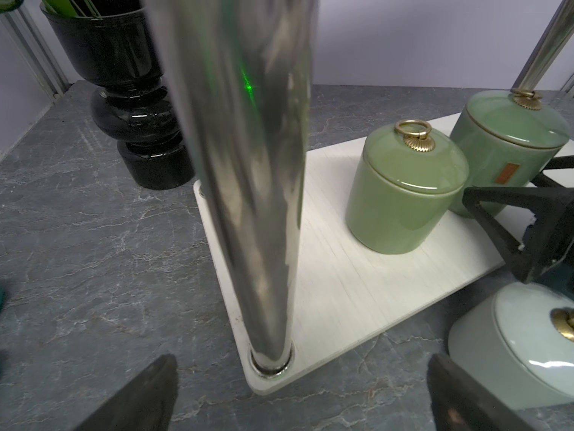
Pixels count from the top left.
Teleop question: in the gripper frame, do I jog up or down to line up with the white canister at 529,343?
Down
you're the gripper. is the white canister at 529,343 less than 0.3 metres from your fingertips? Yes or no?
Yes
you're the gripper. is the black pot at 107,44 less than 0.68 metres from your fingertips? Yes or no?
Yes
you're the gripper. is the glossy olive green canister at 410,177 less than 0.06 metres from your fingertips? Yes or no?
No
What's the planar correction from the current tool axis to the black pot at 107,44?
0.165 metres left, then 0.119 metres up
